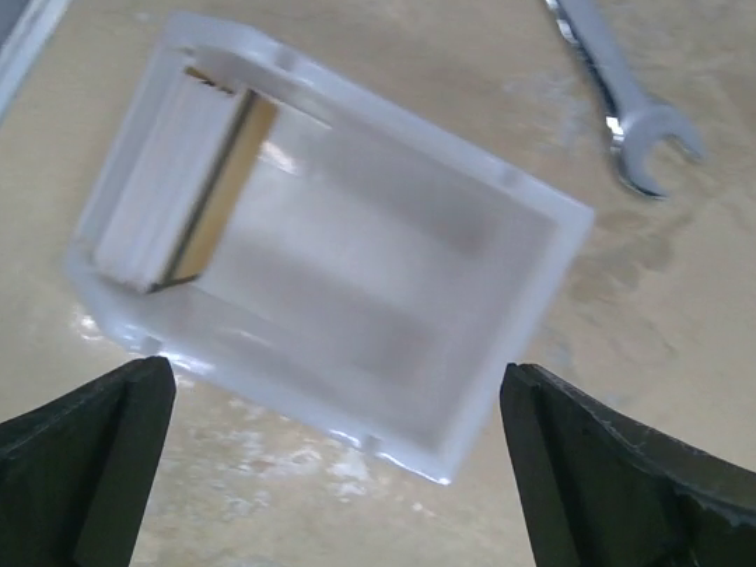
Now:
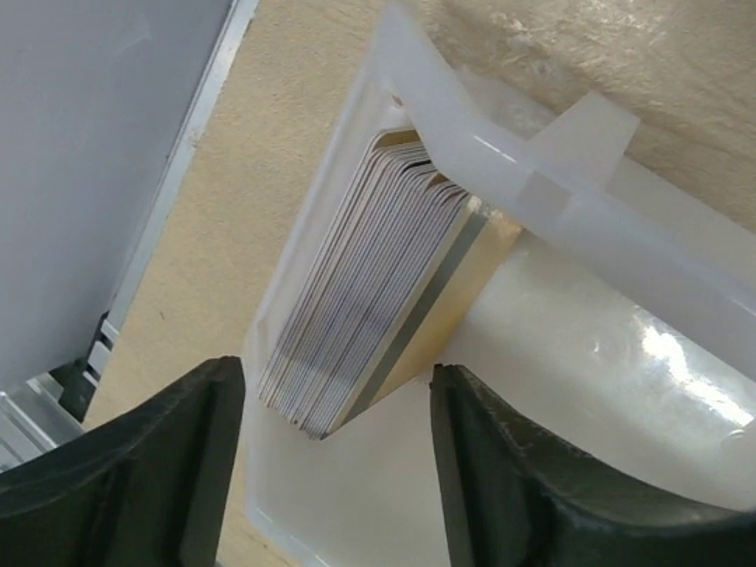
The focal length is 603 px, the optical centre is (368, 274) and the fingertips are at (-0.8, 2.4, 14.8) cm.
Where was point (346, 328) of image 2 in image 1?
[168, 193]
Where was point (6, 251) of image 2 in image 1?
out of view
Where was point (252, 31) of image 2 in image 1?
[51, 45]
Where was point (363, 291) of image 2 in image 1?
[179, 163]
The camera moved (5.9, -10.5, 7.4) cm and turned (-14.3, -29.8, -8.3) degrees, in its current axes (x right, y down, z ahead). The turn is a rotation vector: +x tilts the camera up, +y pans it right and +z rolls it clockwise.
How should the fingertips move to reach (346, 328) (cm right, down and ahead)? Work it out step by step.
In image 1: (168, 193)
Lens distortion: small
Without the rotation = (168, 193) rotated by (14.3, 29.8, 8.3) degrees = (514, 26)
Shift in y = 26 − 328 = -302 px
Pixels from centre = 26 − 274 = -248 px
Depth = (focal length × move down − pixels from centre × move ahead) ÷ shift = (603 × (-10.5) − (-248) × 7.4) ÷ (-302) = (-6331.5 − (-1835.2)) ÷ (-302) = -4496.3 ÷ (-302) = 14.9 cm
Right of the camera = (x − centre x) × depth ÷ focal length = (346 − 368) × 14.9 ÷ 603 = -0.5 cm
Down from the camera = (y − centre y) × depth ÷ focal length = (328 − 274) × 14.9 ÷ 603 = 1.3 cm
Offset = (right, down, depth) − fingertips = (-0.5, 1.3, 14.9) − (-0.8, 2.4, 14.8) = (0.3, -1.1, 0.1) cm
If I closed now, would that point be between the fingertips? maybe
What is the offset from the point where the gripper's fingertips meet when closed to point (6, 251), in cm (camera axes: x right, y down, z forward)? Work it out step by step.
In image 1: out of view, so can't triangulate
Depth ≈ 25.2 cm
Right of the camera ≈ -15.3 cm
Down from the camera ≈ -1.0 cm
Offset = (right, down, depth) − fingertips = (-15.3, -1.0, 25.2) − (-0.8, 2.4, 14.8) = (-14.5, -3.4, 10.4) cm
If I closed now, would that point be between the fingertips? no
